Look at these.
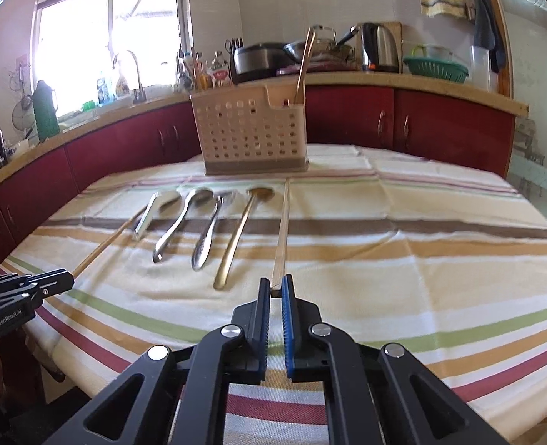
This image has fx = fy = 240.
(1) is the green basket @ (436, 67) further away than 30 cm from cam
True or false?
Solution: True.
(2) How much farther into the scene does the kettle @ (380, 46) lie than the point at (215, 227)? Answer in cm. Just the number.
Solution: 35.9
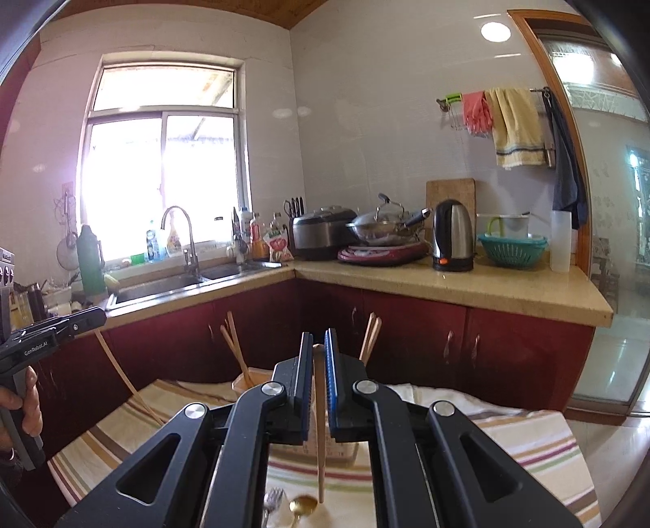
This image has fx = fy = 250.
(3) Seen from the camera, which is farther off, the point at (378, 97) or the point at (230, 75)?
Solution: point at (230, 75)
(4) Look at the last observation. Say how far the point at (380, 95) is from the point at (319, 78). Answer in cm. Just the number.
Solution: 62.2
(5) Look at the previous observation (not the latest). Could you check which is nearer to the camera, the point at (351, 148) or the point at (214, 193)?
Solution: point at (214, 193)
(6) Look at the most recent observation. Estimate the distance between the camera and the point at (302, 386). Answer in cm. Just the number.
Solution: 8.5
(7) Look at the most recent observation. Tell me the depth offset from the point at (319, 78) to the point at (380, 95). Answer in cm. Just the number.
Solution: -28.2
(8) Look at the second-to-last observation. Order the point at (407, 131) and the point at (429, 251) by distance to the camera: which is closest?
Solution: point at (429, 251)
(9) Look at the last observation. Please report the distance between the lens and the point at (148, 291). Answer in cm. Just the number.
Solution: 104.4
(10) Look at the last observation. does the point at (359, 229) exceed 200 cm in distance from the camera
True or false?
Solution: False.
